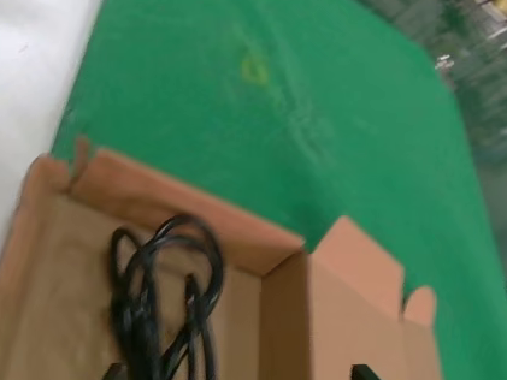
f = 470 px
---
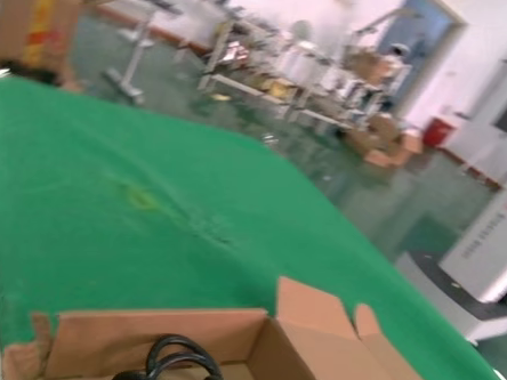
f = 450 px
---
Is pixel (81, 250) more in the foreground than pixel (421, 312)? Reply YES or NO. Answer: YES.
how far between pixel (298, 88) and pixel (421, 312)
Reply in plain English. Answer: The vector from pixel (298, 88) to pixel (421, 312) has a length of 4332 mm.
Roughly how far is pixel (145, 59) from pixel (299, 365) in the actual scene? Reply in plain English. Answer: Pixel (145, 59) and pixel (299, 365) sit about 4194 mm from each other.
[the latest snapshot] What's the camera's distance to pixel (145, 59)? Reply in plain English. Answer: The distance from the camera to pixel (145, 59) is 4185 mm.
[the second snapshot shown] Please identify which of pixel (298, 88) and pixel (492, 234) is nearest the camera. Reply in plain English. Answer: Measured from the camera, the closer of pixel (298, 88) and pixel (492, 234) is pixel (492, 234).
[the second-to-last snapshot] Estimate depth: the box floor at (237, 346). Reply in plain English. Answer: The estimated depth of the box floor at (237, 346) from the camera is 348 mm.
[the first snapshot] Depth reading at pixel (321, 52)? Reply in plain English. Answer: The distance between the lens and pixel (321, 52) is 629 mm.
